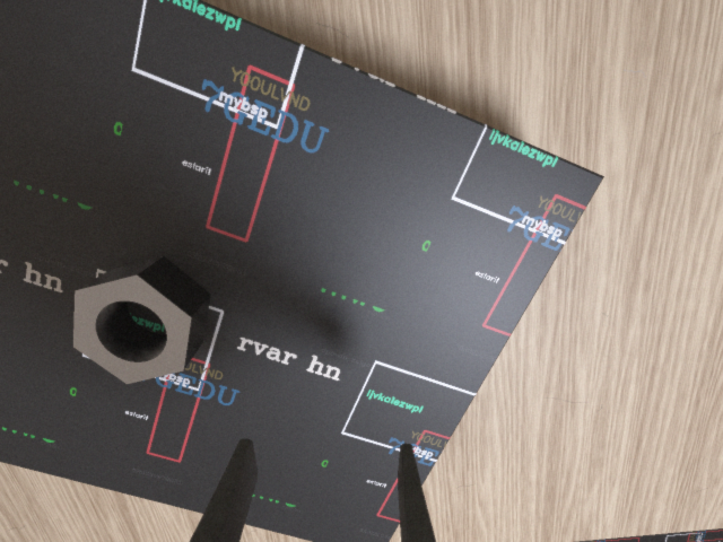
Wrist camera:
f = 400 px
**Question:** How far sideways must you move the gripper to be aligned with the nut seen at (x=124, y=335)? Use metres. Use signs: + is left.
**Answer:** +0.066

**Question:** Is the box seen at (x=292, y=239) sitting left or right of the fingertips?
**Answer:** left

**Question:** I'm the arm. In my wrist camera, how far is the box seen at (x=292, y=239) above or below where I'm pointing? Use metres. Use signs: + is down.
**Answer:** -0.045

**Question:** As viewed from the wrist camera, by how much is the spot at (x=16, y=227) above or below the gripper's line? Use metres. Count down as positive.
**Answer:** -0.049

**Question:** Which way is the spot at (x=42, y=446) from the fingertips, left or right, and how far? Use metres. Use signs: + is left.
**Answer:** +0.112

